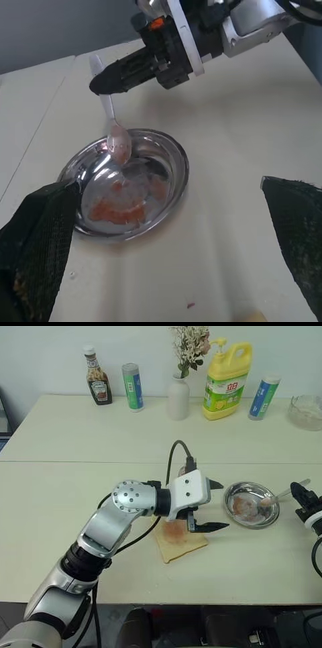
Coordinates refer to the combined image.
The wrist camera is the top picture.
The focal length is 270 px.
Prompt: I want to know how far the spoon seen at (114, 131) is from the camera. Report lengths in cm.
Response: 30.3 centimetres

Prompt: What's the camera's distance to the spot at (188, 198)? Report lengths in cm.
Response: 25.0 centimetres

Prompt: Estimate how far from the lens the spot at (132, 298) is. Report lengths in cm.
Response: 20.2 centimetres

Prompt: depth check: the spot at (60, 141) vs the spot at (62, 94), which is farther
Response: The spot at (62, 94)

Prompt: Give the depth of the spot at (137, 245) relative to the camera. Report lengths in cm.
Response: 23.0 centimetres

